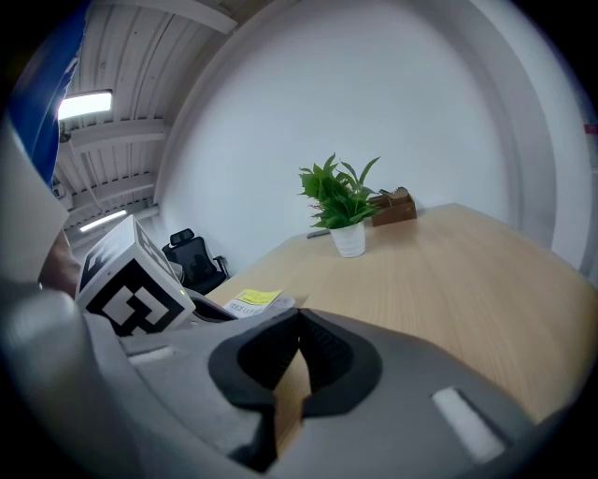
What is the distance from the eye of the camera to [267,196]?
3.377 ft

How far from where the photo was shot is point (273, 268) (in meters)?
0.538

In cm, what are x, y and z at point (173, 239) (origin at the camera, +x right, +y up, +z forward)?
(-177.3, -2.1, 158.4)

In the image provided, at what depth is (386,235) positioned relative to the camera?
0.452 metres

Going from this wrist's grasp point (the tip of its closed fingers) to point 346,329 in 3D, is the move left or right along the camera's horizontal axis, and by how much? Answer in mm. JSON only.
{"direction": "right", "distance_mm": 34}

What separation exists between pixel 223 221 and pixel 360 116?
4.931 feet

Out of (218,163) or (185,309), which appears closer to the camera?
(185,309)

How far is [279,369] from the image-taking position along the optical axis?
0.078 meters

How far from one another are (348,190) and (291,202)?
63.7 cm

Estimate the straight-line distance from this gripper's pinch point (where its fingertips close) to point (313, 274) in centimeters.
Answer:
28.5

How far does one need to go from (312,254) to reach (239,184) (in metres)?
0.976

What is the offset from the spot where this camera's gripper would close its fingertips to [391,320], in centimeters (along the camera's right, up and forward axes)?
(13.8, -6.5, 5.8)

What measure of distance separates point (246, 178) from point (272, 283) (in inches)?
38.54

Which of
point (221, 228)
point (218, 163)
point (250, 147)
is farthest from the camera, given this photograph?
point (221, 228)

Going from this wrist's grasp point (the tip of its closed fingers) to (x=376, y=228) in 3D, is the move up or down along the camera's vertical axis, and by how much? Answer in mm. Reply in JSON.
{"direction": "up", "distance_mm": 94}

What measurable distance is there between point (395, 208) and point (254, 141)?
3.367ft

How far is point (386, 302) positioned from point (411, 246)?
0.218 m

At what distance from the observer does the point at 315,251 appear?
0.560 m

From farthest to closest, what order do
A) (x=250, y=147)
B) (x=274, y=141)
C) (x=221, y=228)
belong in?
(x=221, y=228)
(x=250, y=147)
(x=274, y=141)

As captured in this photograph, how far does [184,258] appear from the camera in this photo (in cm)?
164.7

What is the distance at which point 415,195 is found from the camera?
1.878 feet

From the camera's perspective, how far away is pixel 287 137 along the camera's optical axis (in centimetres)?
78.6

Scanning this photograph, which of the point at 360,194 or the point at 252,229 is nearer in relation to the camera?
the point at 360,194

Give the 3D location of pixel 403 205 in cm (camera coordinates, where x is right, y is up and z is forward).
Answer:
(42.8, 13.7, 49.8)

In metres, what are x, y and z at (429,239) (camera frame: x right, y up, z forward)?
(0.358, -0.004, 0.308)

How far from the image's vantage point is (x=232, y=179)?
1.153 metres
